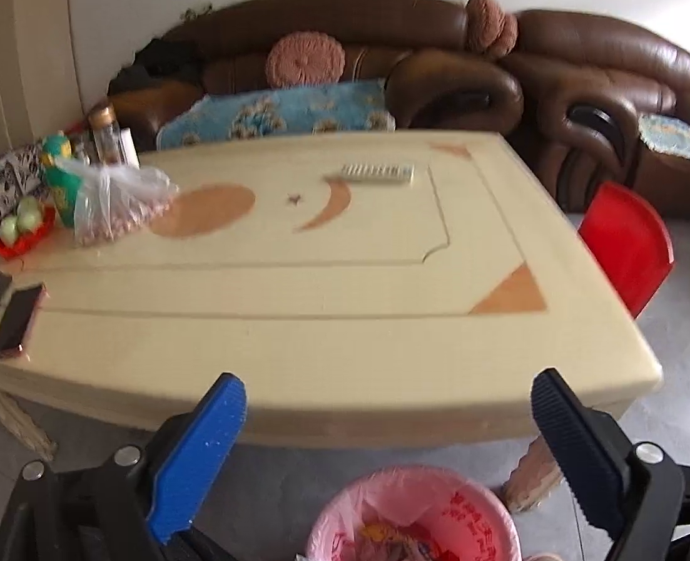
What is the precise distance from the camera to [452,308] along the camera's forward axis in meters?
0.431

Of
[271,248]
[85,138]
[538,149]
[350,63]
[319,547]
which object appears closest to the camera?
[319,547]

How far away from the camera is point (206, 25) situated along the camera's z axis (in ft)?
5.406

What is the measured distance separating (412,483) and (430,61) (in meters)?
1.384

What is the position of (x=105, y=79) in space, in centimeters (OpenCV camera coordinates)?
(-172.8, -136.1, 203.9)

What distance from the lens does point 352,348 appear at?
0.398m

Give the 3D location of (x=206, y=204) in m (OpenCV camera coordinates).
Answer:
(-0.267, -0.142, 0.692)

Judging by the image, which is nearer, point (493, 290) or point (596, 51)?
point (493, 290)

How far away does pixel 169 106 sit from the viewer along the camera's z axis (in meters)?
1.500

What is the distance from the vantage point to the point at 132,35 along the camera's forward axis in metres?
1.840

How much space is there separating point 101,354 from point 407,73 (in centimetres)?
132.0

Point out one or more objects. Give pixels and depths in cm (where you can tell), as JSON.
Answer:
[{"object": "grey remote control", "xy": [378, 172], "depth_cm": 69.7}, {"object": "pink case", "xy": [17, 321]}]

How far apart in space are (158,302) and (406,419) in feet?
1.158

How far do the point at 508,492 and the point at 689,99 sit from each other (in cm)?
232.6

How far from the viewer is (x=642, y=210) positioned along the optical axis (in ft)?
1.795

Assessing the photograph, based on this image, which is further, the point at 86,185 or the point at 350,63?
the point at 350,63

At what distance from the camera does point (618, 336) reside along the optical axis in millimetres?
364

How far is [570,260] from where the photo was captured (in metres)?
0.481
